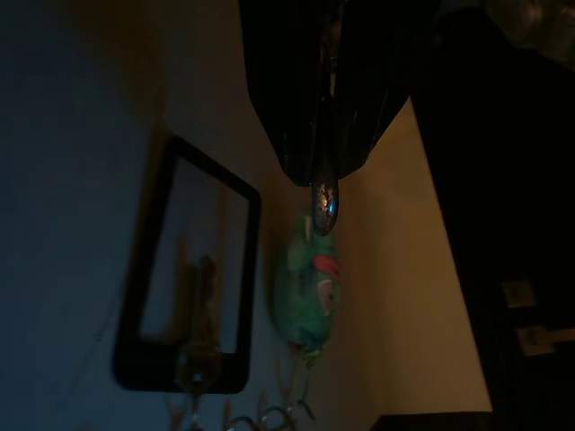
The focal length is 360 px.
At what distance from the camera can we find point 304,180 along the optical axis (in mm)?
95

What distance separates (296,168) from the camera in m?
0.091

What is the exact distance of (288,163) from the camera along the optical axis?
9.0 centimetres

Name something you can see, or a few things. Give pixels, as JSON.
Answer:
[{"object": "ring", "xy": [325, 198]}]

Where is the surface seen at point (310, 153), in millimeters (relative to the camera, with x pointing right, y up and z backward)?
(5, 16, -85)

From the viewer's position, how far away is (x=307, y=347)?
231mm

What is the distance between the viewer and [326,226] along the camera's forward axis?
0.097 meters

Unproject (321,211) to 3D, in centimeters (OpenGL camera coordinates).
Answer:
(0.9, 0.2, -9.5)

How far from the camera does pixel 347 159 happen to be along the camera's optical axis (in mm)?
87

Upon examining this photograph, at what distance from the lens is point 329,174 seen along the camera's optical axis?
0.294 ft

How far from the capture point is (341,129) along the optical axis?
0.260 feet
